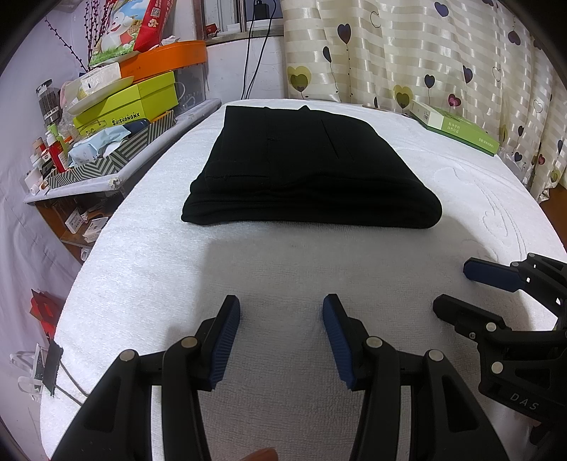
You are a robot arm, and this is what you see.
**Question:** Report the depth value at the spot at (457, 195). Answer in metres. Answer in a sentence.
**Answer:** Relative to the camera, the spot at (457, 195) sits at a depth of 0.196m.

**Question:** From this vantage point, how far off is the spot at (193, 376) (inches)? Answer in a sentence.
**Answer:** The distance between the lens and the spot at (193, 376) is 2.4in.

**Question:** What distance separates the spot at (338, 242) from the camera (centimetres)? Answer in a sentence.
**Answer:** Along the camera's viewing axis, the spot at (338, 242) is 15.2cm out.

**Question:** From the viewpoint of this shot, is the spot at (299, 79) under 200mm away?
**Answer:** no

